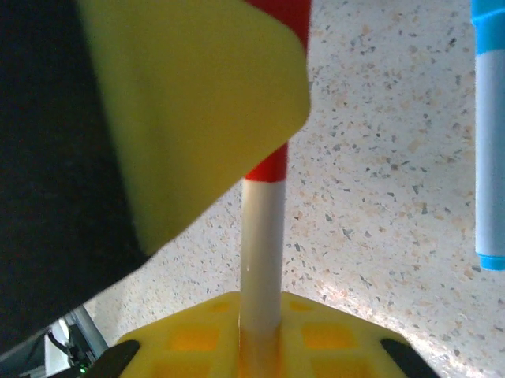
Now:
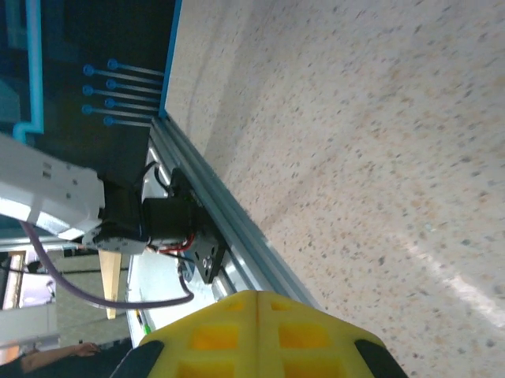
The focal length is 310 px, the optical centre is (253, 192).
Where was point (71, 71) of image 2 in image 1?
out of view
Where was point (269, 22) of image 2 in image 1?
hidden
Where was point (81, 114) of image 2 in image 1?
out of view
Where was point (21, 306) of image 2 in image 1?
out of view
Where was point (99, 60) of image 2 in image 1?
out of view
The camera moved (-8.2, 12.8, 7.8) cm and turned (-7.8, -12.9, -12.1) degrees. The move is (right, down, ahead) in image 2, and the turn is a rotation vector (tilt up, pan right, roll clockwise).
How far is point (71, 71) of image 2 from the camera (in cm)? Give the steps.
Same point in image 1: out of view, so can't triangulate
Depth by eye ≈ 55.1 cm
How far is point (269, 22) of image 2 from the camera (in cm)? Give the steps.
Same point in image 1: hidden, so can't triangulate
Depth by eye ≈ 28.9 cm
